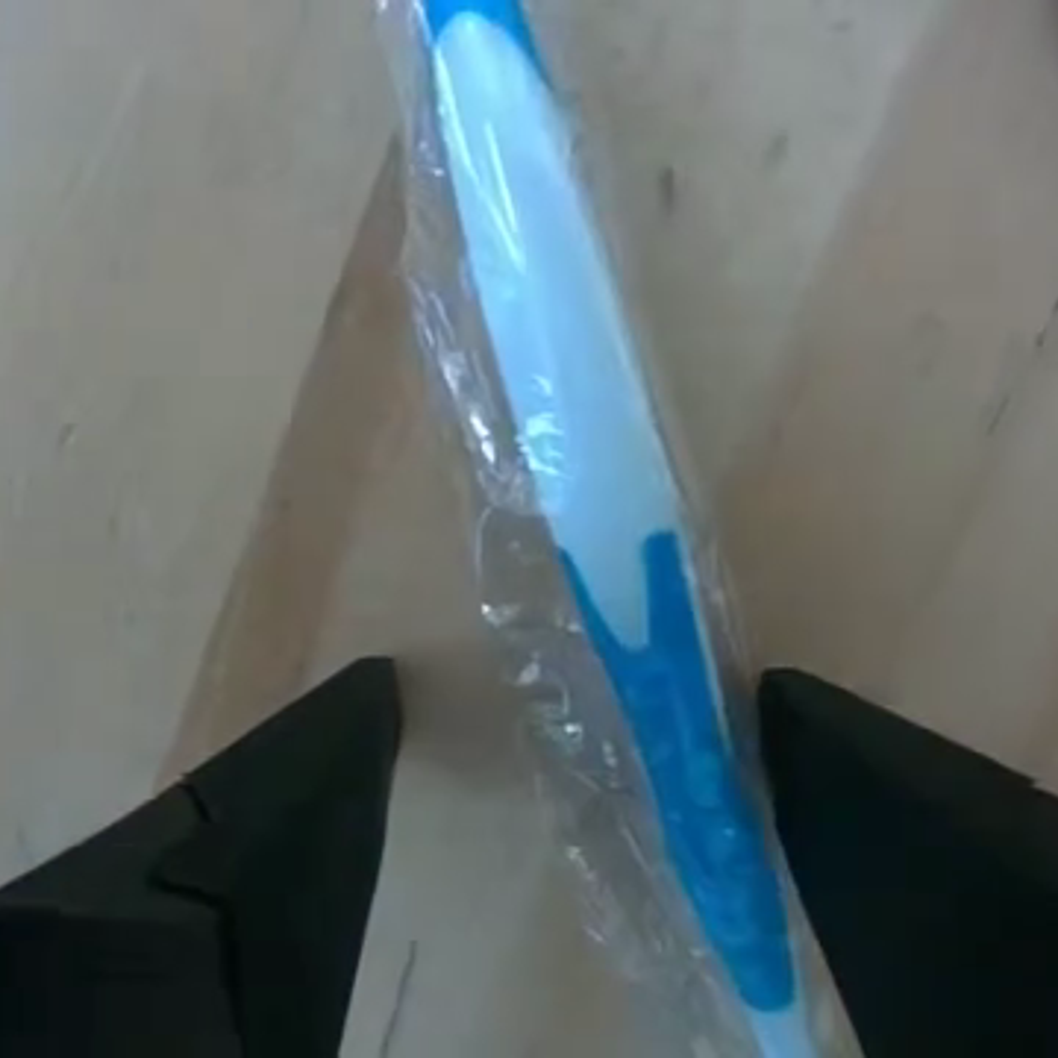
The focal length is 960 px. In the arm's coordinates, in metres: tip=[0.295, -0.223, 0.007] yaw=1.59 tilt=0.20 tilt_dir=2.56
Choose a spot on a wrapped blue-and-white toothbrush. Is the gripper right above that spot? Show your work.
Wrapped blue-and-white toothbrush: at (589, 559)
Going straight down, the gripper lands at: (578, 703)
Error right in the image ≈ -0.004 m
Error up in the image ≈ 0.021 m
Image right, in the arm's axes = (cos(yaw), sin(yaw)) = (cos(1.59), sin(1.59)) = (-0.019, 1.000)
Image up, in the arm's axes = (-sin(yaw), cos(yaw)) = (-1.000, -0.019)
Move = error right × image right + error up × image up = -0.004 × (-0.019, 1.000) + 0.021 × (-1.000, -0.019) = (-0.021, -0.004) m
Target = tip + move = (0.295, -0.223) + (-0.021, -0.004) = (0.274, -0.227) m
Length of the move = √((-0.021)² + (-0.004)²) = 0.021 m
Lined up (within 0.02 m)? 0.021 ≥ 0.02, so no
